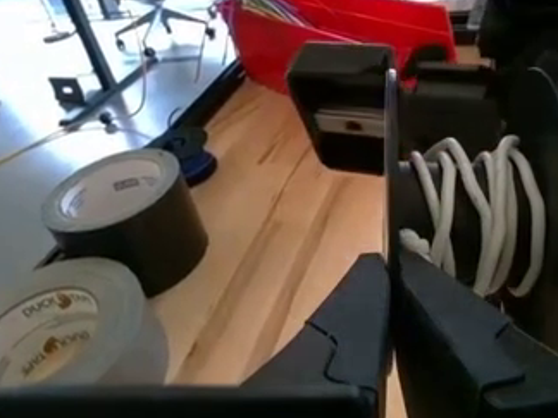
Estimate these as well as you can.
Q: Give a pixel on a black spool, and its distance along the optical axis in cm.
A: [550, 202], 12.2 cm
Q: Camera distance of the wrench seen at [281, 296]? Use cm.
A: This image doesn't seem to have a wrench in it.
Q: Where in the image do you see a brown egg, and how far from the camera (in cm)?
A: I can't see the brown egg here.
